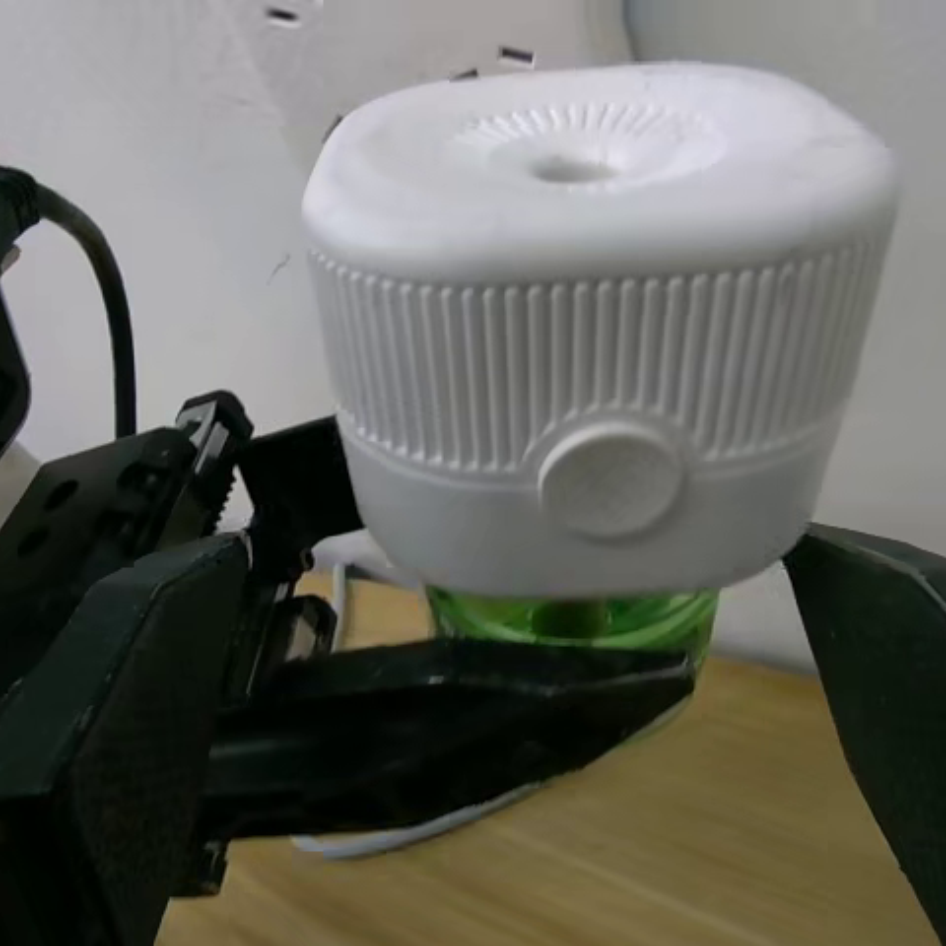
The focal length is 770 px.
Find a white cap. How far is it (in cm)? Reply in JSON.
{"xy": [600, 280], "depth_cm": 6.1}
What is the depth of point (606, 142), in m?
0.075
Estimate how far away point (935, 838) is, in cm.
7.0
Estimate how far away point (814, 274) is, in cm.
6.2
